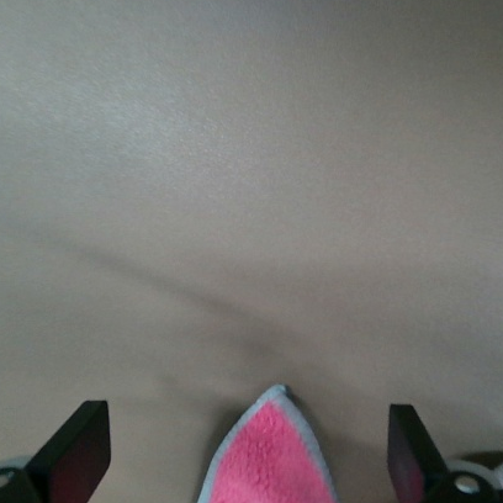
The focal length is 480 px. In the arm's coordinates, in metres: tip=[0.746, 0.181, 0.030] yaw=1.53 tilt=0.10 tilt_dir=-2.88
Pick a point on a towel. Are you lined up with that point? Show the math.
Towel: at (266, 485)
Spot straight below the gripper: (260, 385)
Error right in the image ≈ 0.003 m
Error up in the image ≈ -0.037 m
Image right, in the arm's axes = (cos(yaw), sin(yaw)) = (cos(1.53), sin(1.53)) = (0.041, 0.999)
Image up, in the arm's axes = (-sin(yaw), cos(yaw)) = (-0.999, 0.041)
Move = error right × image right + error up × image up = 0.003 × (0.041, 0.999) + (-0.037) × (-0.999, 0.041) = (0.037, 0.001) m
Goal = tip + move = (0.746, 0.181) + (0.037, 0.001) = (0.783, 0.182) m
Distance to move = √(0.037² + 0.001²) = 0.037 m
Lined up (within 0.02 m)? 0.037 ≥ 0.02, so no
